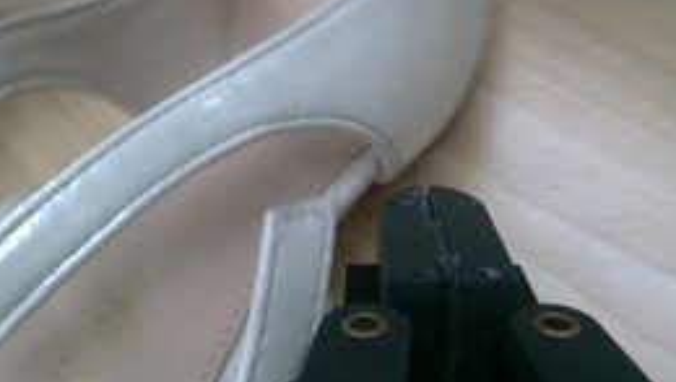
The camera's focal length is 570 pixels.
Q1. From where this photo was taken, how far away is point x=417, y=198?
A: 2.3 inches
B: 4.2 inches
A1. B

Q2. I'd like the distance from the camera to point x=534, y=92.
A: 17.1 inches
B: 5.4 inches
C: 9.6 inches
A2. B

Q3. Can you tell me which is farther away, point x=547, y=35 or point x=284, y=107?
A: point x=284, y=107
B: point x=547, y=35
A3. B

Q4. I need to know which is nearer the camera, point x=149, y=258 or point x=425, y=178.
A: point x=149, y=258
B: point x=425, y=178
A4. B

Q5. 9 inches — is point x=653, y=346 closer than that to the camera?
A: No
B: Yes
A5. B

